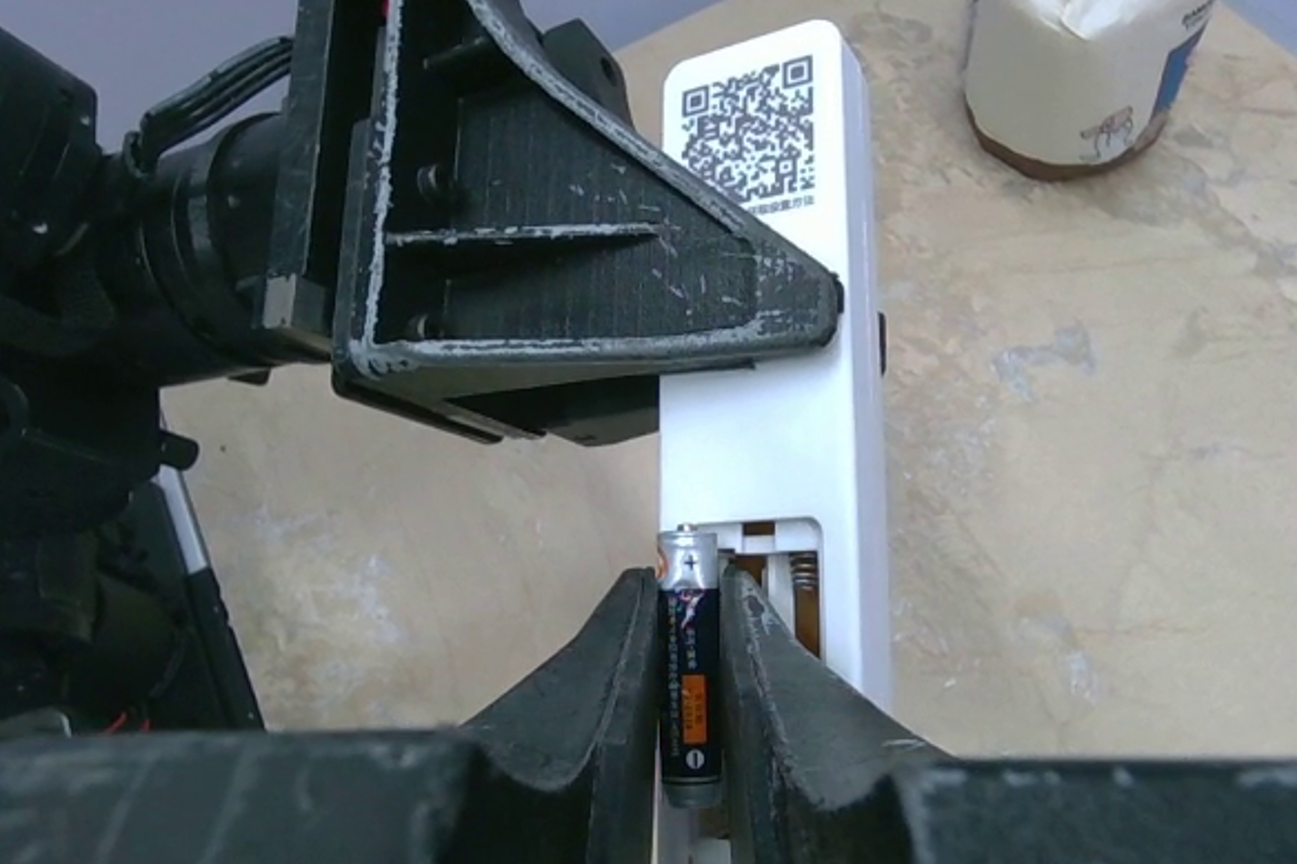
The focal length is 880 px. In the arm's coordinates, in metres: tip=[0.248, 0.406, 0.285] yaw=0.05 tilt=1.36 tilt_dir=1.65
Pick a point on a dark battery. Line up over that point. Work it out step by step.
Dark battery: at (689, 558)
Where the gripper would land: (691, 589)
Offset right in the image ≈ 0.001 m
Offset up in the image ≈ 0.000 m
Image right, in the arm's axes = (cos(yaw), sin(yaw)) = (cos(0.05), sin(0.05)) = (0.999, 0.050)
Image up, in the arm's axes = (-sin(yaw), cos(yaw)) = (-0.050, 0.999)
Move = offset right × image right + offset up × image up = 0.001 × (0.999, 0.050) + 0.000 × (-0.050, 0.999) = (0.001, 0.000) m
New position = tip + move = (0.248, 0.406) + (0.001, 0.000) = (0.249, 0.406) m
Distance to move = √(0.001² + 0.000²) = 0.001 m
Lined up before moving (within 0.02 m)? 0.001 < 0.02, so yes
